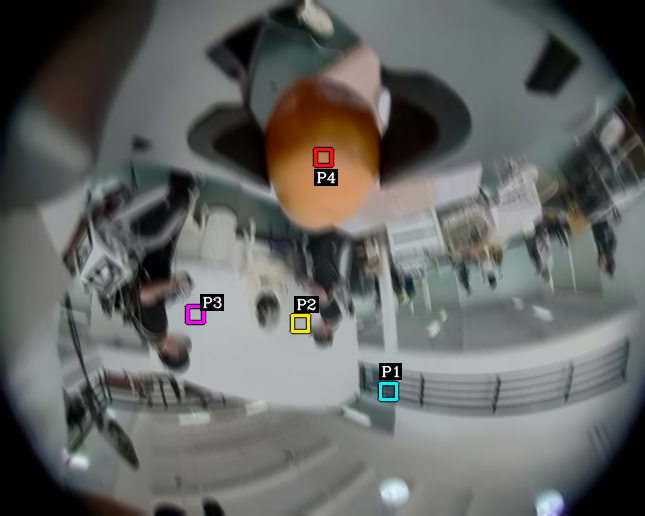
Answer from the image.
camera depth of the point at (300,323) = 2.72m.
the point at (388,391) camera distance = 2.78m.
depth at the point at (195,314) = 1.67m.
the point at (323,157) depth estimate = 0.08m.
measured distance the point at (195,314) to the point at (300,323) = 1.77m.
